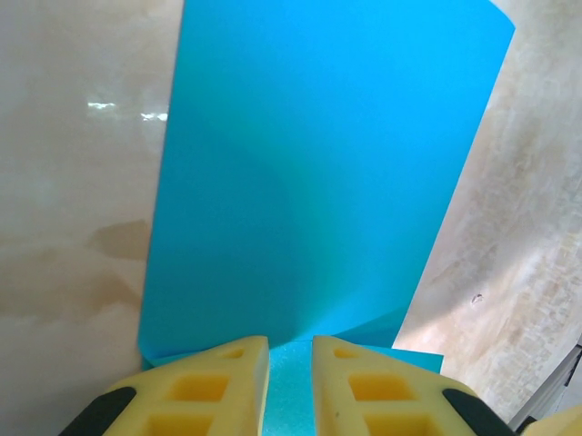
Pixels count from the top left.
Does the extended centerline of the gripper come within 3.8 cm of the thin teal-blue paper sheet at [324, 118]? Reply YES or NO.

NO.

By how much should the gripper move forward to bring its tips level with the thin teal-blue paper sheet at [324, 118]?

Around 1.3 cm forward.

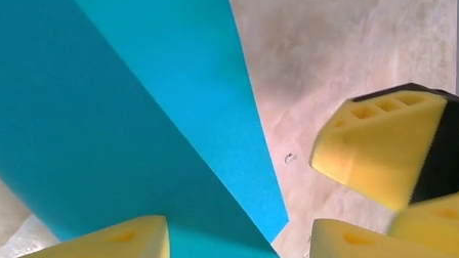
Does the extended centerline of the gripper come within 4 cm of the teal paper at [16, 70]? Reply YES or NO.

NO.

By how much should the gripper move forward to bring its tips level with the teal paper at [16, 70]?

Around 1.1 cm forward.

